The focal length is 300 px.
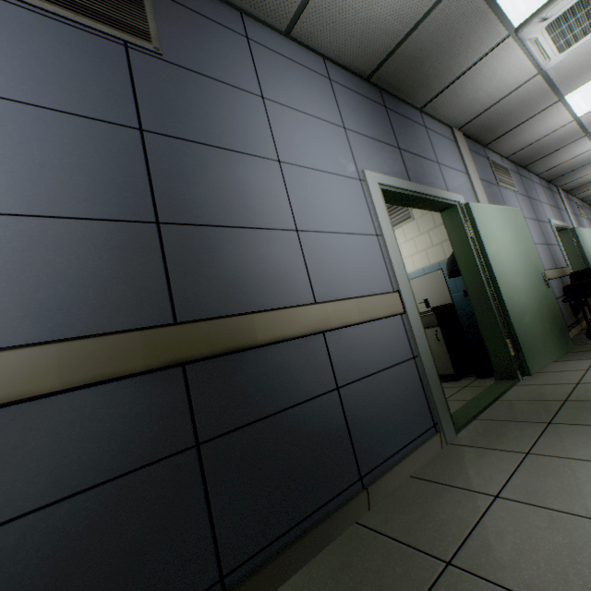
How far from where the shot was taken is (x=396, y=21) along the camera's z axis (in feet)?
7.98

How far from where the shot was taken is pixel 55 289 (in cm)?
107

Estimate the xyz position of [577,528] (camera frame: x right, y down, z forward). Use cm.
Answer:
(109, 90, 114)

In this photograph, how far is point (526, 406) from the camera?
7.96 ft

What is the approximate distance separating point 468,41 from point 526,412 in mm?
3346

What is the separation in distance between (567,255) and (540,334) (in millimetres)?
5423

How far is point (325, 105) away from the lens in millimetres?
2426

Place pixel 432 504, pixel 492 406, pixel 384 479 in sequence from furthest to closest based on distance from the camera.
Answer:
1. pixel 492 406
2. pixel 384 479
3. pixel 432 504

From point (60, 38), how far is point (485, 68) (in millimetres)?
3817

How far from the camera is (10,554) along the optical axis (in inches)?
33.2

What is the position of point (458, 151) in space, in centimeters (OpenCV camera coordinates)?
(223, -196, 404)

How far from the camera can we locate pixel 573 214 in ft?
27.2

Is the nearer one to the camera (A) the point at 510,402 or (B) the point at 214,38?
(B) the point at 214,38

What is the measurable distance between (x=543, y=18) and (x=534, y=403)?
11.2ft

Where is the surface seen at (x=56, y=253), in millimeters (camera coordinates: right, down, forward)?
(-887, -156, 1098)

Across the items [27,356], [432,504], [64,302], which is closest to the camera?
[27,356]

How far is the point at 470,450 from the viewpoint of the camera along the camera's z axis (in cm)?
195

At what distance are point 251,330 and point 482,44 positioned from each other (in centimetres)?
359

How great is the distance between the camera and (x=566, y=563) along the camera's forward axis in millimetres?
1014

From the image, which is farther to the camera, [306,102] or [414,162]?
[414,162]

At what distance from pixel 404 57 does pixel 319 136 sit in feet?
4.69

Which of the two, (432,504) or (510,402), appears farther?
(510,402)

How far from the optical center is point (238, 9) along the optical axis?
2.09 meters
